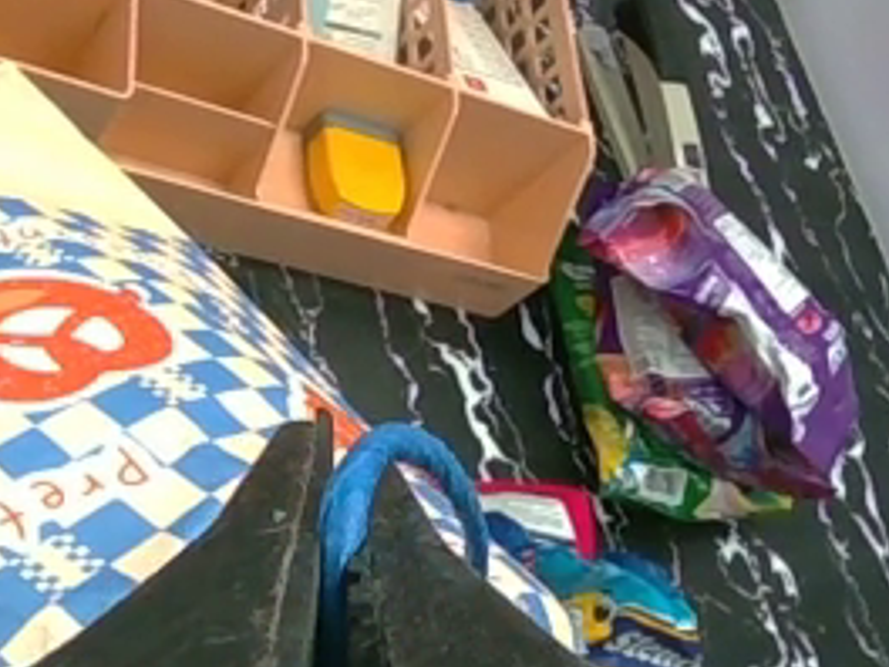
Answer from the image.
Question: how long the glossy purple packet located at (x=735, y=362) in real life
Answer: 165 mm

